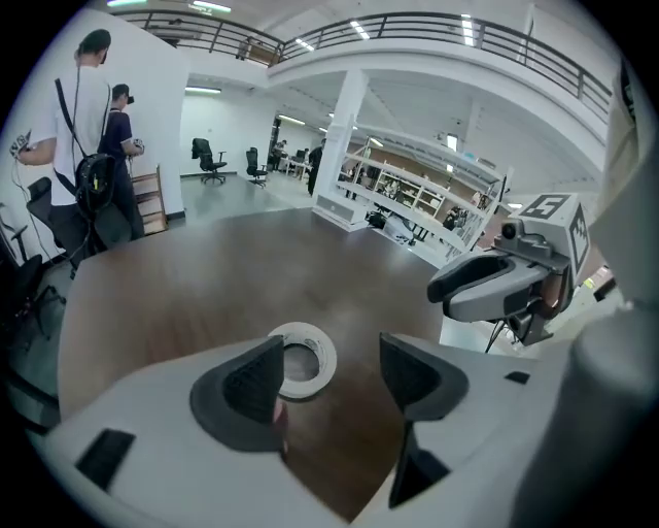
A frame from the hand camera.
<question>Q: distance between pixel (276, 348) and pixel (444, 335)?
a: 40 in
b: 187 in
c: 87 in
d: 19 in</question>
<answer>d</answer>
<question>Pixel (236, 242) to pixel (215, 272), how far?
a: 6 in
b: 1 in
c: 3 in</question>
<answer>a</answer>
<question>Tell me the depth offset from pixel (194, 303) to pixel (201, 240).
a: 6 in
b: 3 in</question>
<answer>a</answer>
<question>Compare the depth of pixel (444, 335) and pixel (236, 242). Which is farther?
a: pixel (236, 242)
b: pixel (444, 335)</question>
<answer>a</answer>
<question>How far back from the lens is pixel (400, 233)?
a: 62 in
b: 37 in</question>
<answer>a</answer>
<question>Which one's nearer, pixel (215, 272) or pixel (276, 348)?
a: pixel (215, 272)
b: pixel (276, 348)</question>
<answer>b</answer>
